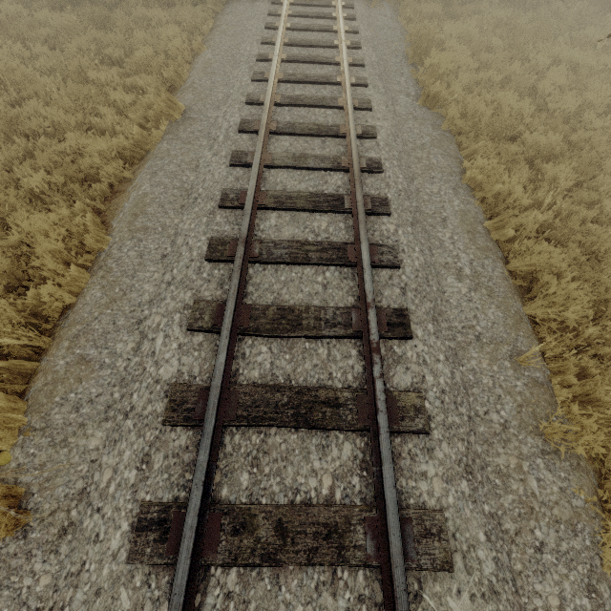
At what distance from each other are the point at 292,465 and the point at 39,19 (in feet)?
43.4

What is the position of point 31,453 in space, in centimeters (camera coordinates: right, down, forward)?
(-255, 138, 285)

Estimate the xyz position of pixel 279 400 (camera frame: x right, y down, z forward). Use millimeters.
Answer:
(-255, 923, 2969)

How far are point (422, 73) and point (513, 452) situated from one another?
7878 mm

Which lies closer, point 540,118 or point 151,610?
point 151,610

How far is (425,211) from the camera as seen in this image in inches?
188

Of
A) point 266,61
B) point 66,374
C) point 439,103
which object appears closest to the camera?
point 66,374

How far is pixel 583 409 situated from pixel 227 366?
405 cm

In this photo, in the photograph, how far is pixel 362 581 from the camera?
2328 millimetres

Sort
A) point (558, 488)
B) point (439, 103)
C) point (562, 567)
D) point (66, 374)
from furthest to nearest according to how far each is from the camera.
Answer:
1. point (439, 103)
2. point (66, 374)
3. point (558, 488)
4. point (562, 567)

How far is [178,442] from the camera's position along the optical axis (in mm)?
2797

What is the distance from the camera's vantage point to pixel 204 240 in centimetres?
410

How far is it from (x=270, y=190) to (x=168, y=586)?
4.50m

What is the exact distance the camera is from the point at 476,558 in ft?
7.99

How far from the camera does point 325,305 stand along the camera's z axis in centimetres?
362

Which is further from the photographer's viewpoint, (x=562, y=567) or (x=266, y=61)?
(x=266, y=61)

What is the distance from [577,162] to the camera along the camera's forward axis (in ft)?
18.4

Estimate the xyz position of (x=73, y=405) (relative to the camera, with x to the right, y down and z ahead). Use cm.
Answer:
(-234, 101, 308)

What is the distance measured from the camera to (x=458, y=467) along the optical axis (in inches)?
109

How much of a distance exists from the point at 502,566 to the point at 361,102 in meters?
7.16

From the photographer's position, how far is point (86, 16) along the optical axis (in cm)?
806

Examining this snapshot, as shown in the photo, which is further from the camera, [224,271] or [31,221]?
[31,221]

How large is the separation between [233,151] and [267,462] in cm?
470
